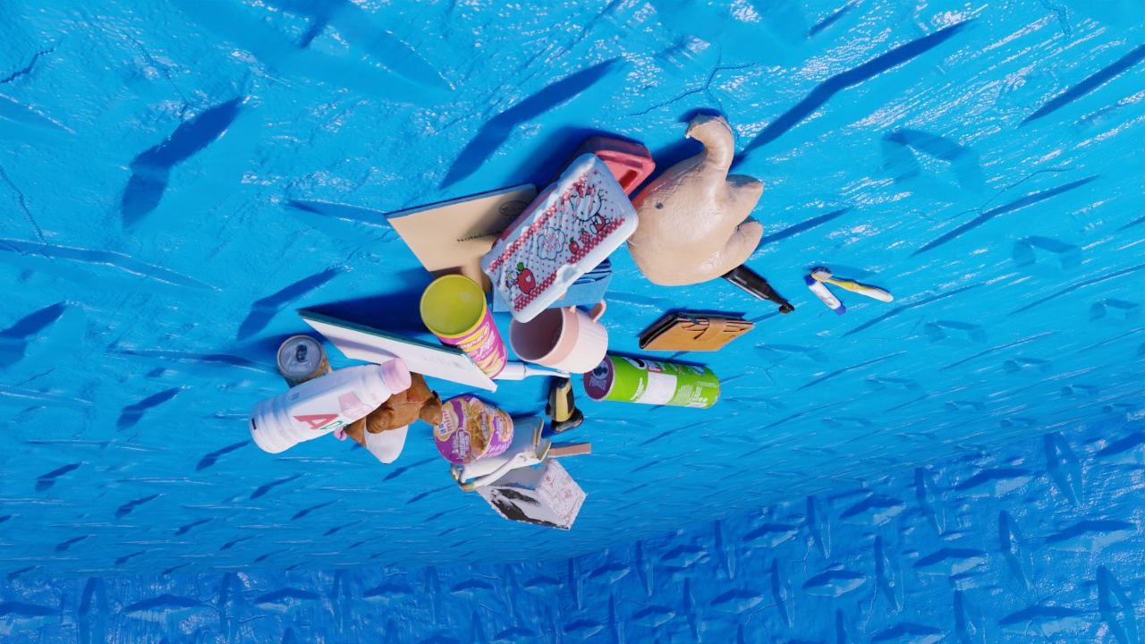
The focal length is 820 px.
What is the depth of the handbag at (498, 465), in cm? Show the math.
Endpoints: (453, 479), (546, 439)
Physical span ~ 17.4 cm
Span in the image = sqrt((546 - 453)**2 + (479 - 439)**2) = 101 px
Distance = focal length * physical span / span in the image = 820 * 17.4 / 101 = 141.3 cm
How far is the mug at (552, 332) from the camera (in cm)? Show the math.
Endpoints: (509, 337), (607, 337)
Physical span ~ 12.3 cm
Span in the image = 607 - 509 = 98 px
Distance = focal length * physical span / span in the image = 820 * 12.3 / 98 = 102.9 cm
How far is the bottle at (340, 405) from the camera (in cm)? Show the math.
Endpoints: (250, 433), (410, 373)
Physical span ~ 20.6 cm
Span in the image = sqrt((410 - 250)**2 + (433 - 373)**2) = 171 px
Distance = focal length * physical span / span in the image = 820 * 20.6 / 171 = 98.8 cm
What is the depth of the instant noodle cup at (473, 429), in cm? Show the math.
Endpoints: (433, 429), (513, 429)
Physical span ~ 13.1 cm
Span in the image = 513 - 433 = 80 px
Distance = focal length * physical span / span in the image = 820 * 13.1 / 80 = 134.3 cm
